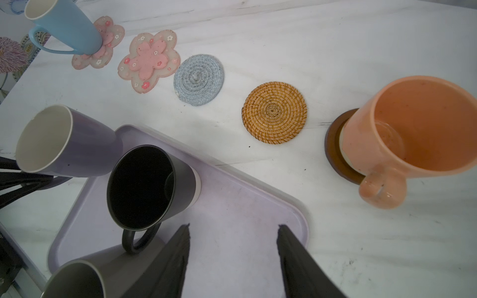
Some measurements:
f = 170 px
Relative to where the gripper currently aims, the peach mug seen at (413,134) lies 8.8 inches right and 0.1 inches up.
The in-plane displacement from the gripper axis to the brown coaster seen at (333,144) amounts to 5.8 inches right and 1.0 inches down.
